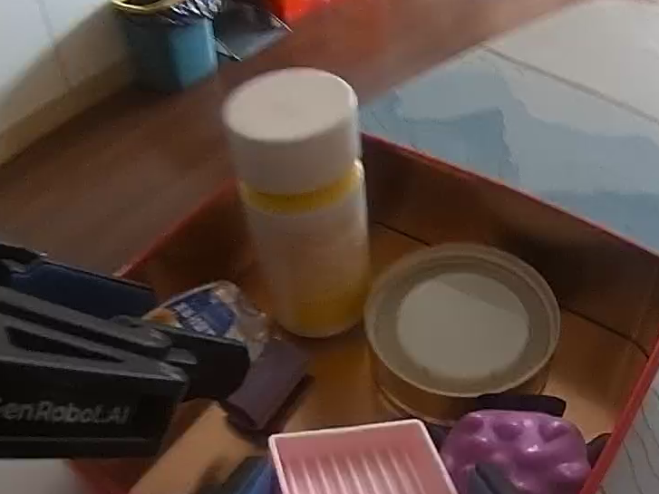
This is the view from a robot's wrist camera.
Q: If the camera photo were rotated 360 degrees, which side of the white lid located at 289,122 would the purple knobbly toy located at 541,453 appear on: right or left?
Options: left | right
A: right
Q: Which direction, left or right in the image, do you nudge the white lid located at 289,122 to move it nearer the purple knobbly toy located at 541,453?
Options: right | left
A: right
